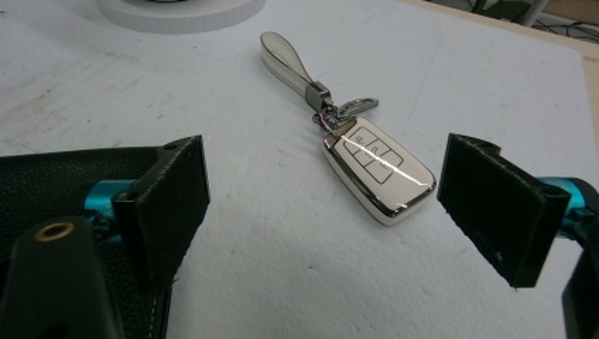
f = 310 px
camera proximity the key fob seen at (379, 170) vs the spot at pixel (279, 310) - the spot at pixel (279, 310)
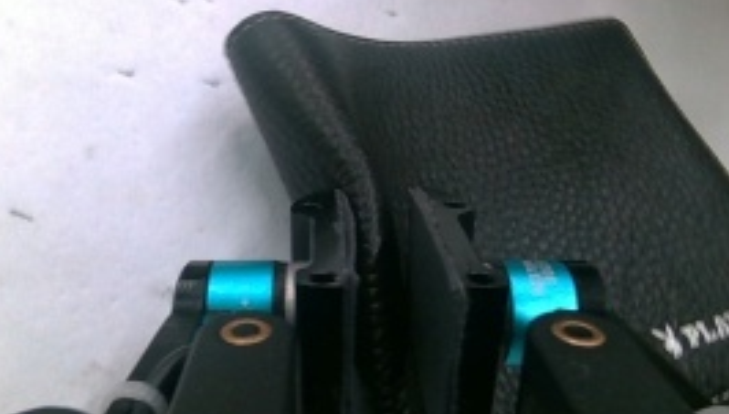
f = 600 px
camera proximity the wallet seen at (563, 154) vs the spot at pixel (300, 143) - the spot at pixel (300, 143)
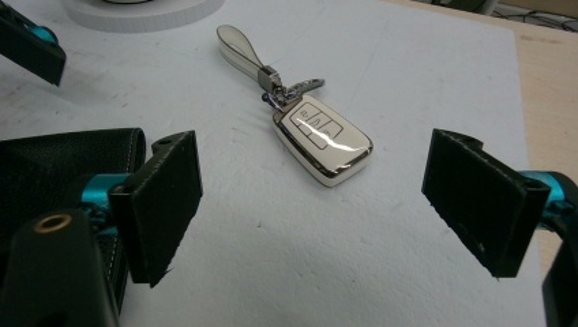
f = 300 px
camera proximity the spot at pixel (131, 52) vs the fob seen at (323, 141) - the fob seen at (323, 141)
